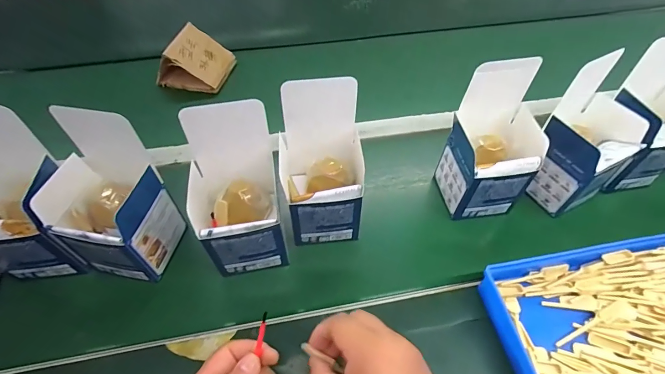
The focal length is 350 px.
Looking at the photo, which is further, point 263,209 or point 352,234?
point 352,234

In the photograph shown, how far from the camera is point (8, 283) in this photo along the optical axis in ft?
1.240

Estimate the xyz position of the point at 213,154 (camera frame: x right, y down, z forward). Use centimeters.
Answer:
(-12.7, -3.5, 36.9)

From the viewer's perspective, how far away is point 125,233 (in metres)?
0.336

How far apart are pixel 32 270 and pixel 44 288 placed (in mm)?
29

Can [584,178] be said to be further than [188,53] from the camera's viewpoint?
No

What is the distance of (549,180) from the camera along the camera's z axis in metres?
0.451

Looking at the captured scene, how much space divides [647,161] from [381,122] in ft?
1.154

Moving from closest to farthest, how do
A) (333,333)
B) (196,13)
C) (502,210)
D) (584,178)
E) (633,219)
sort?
1. (333,333)
2. (584,178)
3. (502,210)
4. (633,219)
5. (196,13)

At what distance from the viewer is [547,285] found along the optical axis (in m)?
0.388

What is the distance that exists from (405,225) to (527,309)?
237mm

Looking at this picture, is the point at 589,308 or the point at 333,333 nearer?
the point at 333,333

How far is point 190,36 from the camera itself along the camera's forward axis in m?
0.612

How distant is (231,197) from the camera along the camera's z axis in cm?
37.9

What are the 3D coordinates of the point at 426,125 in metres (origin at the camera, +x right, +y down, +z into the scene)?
(0.157, -0.104, 0.583)

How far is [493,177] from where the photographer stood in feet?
1.292

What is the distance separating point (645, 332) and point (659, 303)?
36 mm

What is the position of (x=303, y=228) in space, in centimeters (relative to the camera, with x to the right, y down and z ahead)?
(-3.5, 4.9, 41.4)

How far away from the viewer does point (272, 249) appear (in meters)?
0.387

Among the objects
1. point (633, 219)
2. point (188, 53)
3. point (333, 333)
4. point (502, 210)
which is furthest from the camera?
point (188, 53)

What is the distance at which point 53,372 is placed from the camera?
0.343 meters

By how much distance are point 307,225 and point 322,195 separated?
55 mm

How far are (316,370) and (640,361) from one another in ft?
1.029
